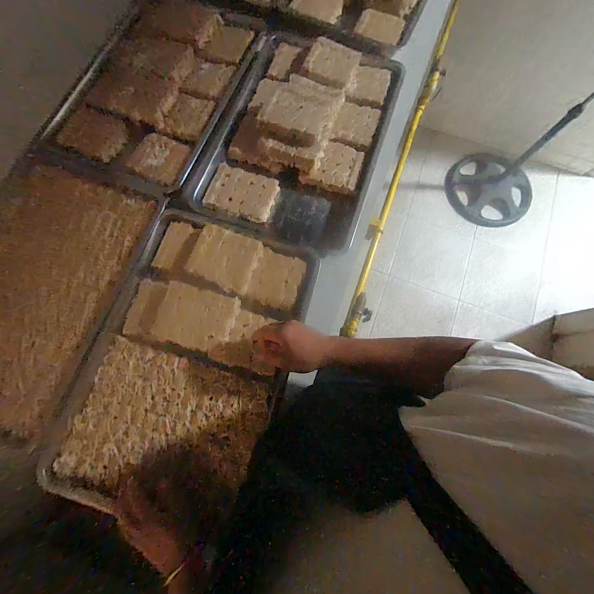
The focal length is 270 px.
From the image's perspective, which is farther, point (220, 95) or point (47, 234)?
point (220, 95)

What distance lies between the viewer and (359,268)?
2.515ft

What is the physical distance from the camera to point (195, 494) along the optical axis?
0.474 m

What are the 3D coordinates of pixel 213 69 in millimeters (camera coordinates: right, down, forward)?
(-223, -604, 709)

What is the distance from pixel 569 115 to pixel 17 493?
2.140 metres

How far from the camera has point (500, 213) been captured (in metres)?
1.625

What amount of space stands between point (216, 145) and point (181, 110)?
0.135 metres

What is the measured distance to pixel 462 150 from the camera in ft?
5.248

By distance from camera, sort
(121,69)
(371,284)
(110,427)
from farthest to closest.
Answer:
(371,284) > (121,69) > (110,427)

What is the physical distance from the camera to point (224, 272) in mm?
563

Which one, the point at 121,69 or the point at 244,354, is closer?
the point at 244,354

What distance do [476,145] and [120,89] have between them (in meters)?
1.785

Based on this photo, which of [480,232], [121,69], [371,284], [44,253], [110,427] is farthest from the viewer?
[480,232]

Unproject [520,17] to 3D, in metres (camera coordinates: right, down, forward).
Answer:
(0.974, -1.219, 1.193)

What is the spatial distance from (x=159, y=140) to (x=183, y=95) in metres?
0.138

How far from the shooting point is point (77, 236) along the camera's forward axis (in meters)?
0.600

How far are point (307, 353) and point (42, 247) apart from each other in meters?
0.646

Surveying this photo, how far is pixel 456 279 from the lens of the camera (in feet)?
5.009

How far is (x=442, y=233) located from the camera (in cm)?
165.8

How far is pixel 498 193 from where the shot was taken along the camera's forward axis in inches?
64.01

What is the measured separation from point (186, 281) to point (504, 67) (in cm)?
184.1

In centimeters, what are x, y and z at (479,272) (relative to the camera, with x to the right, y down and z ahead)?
(101.9, -13.4, 150.7)

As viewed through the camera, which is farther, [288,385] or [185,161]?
[185,161]
